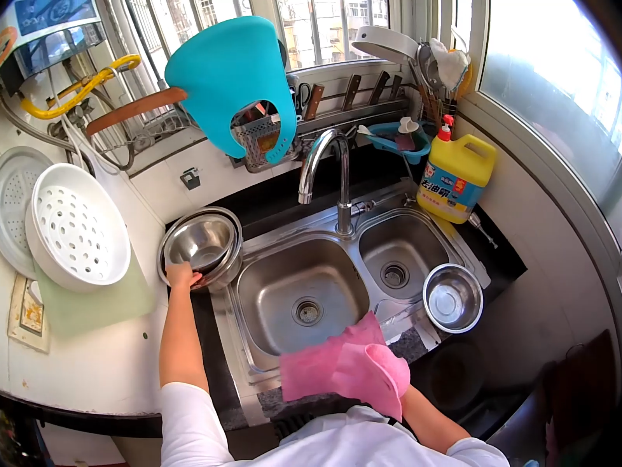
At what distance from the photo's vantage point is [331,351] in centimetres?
52.4

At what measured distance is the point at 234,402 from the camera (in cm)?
46.3

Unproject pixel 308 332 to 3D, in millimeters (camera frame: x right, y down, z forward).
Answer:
(-3, 330, 758)

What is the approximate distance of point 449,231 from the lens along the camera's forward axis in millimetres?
695

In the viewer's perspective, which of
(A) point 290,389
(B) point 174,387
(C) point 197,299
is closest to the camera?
(B) point 174,387

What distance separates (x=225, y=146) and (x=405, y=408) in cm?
62.0

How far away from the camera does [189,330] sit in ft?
1.177

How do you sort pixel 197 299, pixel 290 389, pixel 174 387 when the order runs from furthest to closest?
1. pixel 197 299
2. pixel 290 389
3. pixel 174 387

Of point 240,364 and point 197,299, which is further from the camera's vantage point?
point 197,299

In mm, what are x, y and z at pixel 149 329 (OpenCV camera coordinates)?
(-358, 216, 416)

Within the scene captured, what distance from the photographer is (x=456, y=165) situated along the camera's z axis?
0.567 m

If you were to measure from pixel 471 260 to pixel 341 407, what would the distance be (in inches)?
22.45

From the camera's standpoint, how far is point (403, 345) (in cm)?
52.7

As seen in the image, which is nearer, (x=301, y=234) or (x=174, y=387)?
(x=174, y=387)

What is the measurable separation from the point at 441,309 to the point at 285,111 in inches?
24.79

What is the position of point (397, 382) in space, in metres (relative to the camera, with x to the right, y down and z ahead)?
(0.161, 0.264, 0.349)

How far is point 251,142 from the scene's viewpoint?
1.934 feet

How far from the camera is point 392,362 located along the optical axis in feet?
1.242

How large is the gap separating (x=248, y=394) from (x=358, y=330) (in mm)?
319

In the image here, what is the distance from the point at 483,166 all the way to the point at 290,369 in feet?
2.465

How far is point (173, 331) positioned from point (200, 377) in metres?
0.097

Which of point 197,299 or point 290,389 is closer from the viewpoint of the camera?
point 290,389

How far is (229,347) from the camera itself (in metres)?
0.545
